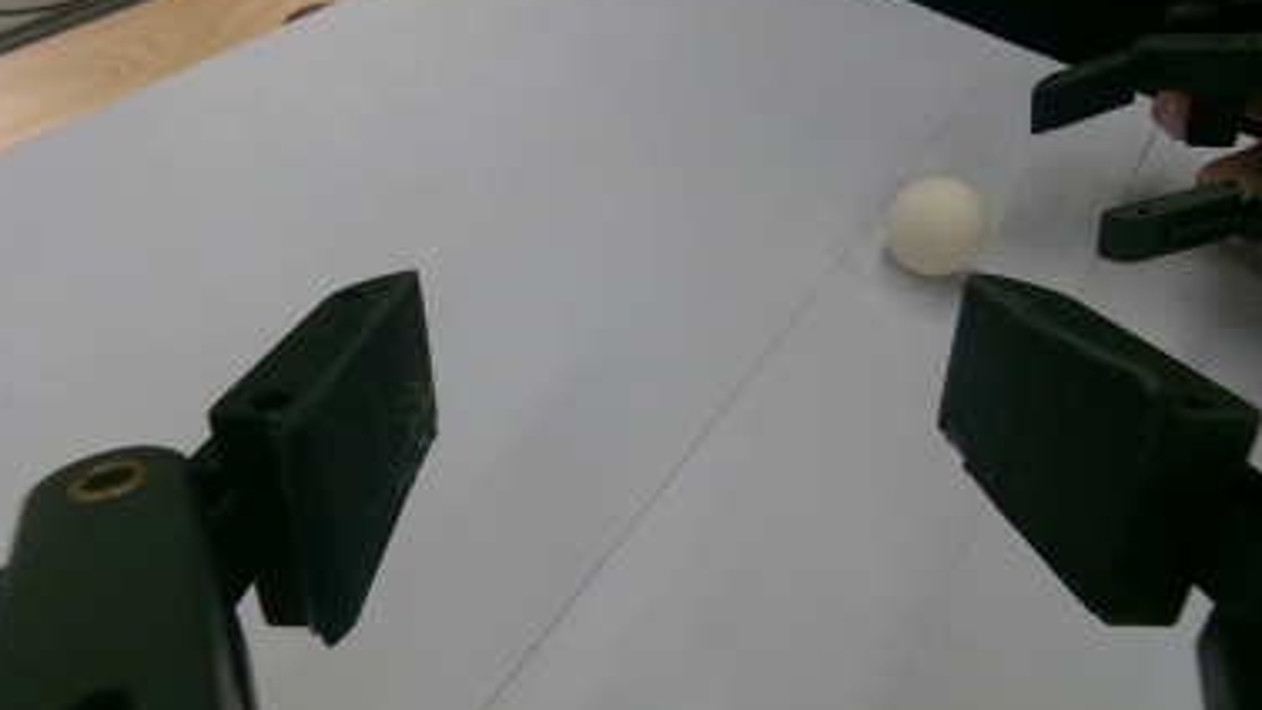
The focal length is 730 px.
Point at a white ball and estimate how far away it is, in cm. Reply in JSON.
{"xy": [942, 205], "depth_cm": 28.4}
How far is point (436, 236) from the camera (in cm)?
29.3
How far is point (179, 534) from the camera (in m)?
0.064
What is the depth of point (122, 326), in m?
0.251
